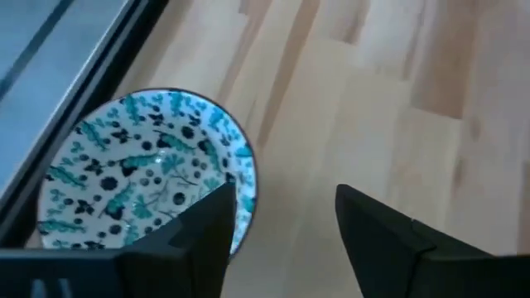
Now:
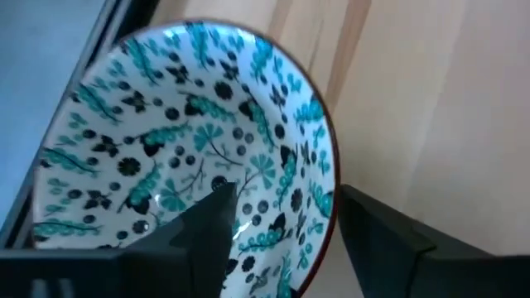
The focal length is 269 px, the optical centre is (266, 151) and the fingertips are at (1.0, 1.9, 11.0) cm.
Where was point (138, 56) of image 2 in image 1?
[130, 106]
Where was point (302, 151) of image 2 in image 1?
[239, 176]
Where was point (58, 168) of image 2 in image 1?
[58, 181]
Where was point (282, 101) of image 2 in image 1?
[228, 143]
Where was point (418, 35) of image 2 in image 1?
[316, 105]
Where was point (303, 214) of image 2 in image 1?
[238, 213]
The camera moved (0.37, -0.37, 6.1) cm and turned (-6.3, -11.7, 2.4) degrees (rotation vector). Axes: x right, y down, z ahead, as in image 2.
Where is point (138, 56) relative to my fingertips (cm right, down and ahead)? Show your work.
Same point in image 1: (130, 106)
Lens distortion: small
Corrected for the turn = (130, 106) rotated by (6.3, 11.7, -2.4) degrees = (189, 84)
Parallax in x = 189 - 138 = 51 px
Pixels from centre = 189 - 266 = -77 px
Depth = (focal length * move right - pixels from centre * move ahead) / parallax = (269 * 0.37 - (-77) * 6.1) / 51 = (99.53 - (-469.7)) / 51 = 569.23 / 51 = 11.2 cm
Right of the camera = (x - centre x) * depth / focal length = (138 - 266) * 11.2 / 269 = -5.3 cm
Down from the camera = (y - centre y) * depth / focal length = (56 - 151) * 11.2 / 269 = -4.0 cm
From the fingertips = (right, down, depth) - fingertips = (-5.3, -4.0, 11.2) - (1.0, 1.9, 11.0) = (-6.3, -5.9, 0.2) cm
Between the fingers? no
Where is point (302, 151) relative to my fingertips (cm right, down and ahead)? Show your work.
Same point in image 1: (239, 176)
Lens distortion: small
Corrected for the turn = (239, 176) rotated by (6.3, 11.7, -2.4) degrees = (295, 146)
Parallax in x = 295 - 302 = -7 px, too small to triangulate
Depth ~ 9.5 cm
Right of the camera = (x - centre x) * depth / focal length = (302 - 266) * 9.5 / 269 = 1.3 cm
Down from the camera = (y - centre y) * depth / focal length = (151 - 151) * 9.5 / 269 = 0.0 cm
From the fingertips = (right, down, depth) - fingertips = (1.3, 0.0, 9.5) - (1.0, 1.9, 11.0) = (0.3, -1.9, -1.5) cm
Between the fingers? no
